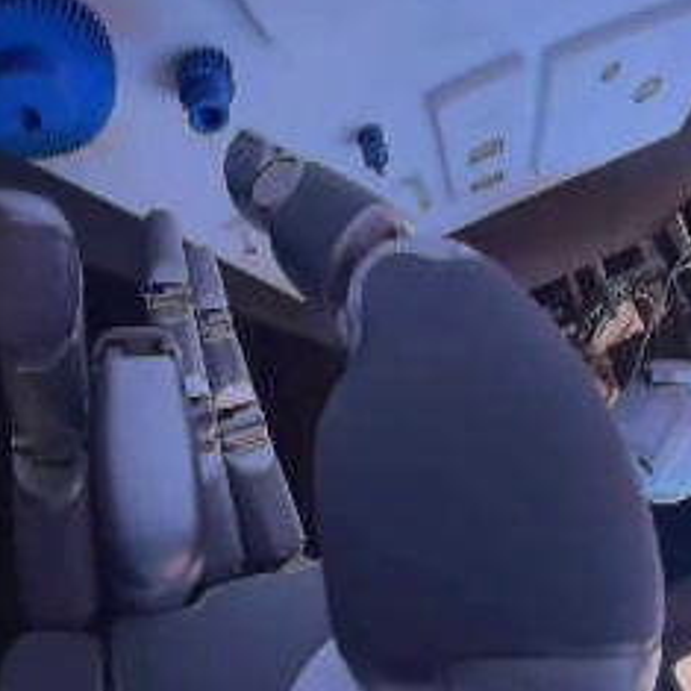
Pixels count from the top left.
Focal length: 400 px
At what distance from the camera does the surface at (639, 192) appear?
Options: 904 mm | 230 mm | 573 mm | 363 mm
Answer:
363 mm
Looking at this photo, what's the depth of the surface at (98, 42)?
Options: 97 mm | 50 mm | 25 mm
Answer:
97 mm
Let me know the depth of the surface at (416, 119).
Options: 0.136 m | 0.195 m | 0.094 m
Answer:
0.195 m
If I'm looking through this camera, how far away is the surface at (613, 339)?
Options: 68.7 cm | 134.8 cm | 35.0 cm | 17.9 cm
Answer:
134.8 cm
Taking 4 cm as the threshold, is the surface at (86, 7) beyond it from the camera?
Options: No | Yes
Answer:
Yes
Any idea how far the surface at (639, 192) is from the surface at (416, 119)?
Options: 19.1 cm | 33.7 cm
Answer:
33.7 cm
